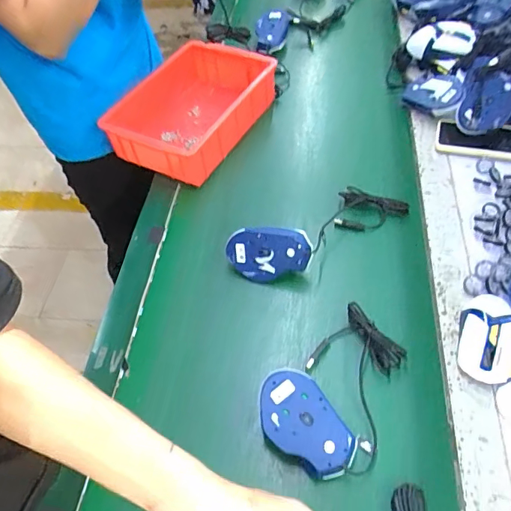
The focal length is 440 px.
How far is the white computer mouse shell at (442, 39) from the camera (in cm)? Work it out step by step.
Opposite edges: (406, 42), (476, 37)
Physical span ≈ 13.8 cm
Span in the image = √((476 - 406)² + (42 - 37)²) = 70 px
Depth = focal length × physical span / span in the image = 440 × 13.8 / 70 = 86.7 cm
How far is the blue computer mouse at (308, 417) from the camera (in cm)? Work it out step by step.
Opposite edges: (268, 375), (341, 475)
Physical span ≈ 13.8 cm
Span in the image = √((341 - 268)² + (475 - 375)²) = 124 px
Depth = focal length × physical span / span in the image = 440 × 13.8 / 124 = 49.0 cm
